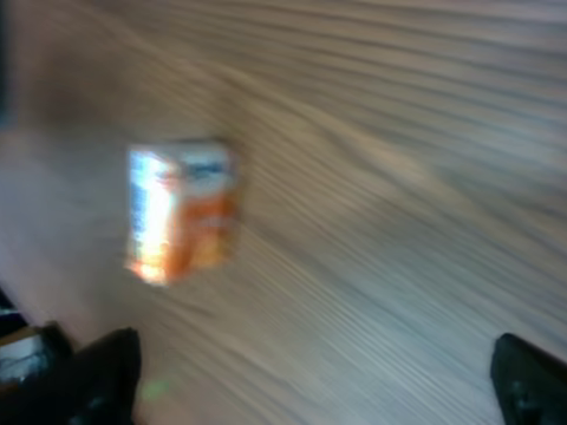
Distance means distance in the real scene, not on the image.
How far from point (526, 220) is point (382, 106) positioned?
2.94 inches

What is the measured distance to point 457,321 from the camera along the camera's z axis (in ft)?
0.531

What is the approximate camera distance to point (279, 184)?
0.692ft

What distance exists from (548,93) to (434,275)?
0.276 ft

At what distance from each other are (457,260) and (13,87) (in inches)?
17.41

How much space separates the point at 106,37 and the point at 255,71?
14.6 cm

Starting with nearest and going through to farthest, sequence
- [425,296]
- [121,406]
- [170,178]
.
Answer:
[121,406]
[425,296]
[170,178]

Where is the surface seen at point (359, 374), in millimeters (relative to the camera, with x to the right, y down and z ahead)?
(41, 87, 202)

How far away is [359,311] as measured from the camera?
194 mm

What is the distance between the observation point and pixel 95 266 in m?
0.369

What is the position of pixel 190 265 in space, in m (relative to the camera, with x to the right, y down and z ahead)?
(-0.052, 0.030, 0.225)

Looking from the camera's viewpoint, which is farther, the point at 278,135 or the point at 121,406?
the point at 278,135

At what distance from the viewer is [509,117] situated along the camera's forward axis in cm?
13.4

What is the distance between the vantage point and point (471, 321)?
0.158 metres

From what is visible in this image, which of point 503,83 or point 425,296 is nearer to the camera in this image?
point 503,83

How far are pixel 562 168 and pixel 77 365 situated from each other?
6.05 inches

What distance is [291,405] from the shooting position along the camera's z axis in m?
0.241

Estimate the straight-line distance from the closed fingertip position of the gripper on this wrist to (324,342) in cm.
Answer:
12.6

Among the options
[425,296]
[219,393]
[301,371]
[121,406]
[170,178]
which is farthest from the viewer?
[219,393]

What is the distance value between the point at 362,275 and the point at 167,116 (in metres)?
0.166

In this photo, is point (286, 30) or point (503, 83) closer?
point (503, 83)

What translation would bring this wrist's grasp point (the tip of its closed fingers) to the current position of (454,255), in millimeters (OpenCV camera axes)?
(65, -16, 63)

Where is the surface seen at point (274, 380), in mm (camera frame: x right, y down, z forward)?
(-5, 108, 246)

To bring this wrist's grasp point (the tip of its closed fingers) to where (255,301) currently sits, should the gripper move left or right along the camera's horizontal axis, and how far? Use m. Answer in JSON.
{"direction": "left", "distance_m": 0.025}

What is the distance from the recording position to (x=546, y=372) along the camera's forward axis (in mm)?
68

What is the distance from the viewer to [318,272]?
206mm

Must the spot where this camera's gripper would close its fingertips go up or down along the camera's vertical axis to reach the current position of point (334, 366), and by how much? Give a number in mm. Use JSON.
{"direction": "down", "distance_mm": 51}
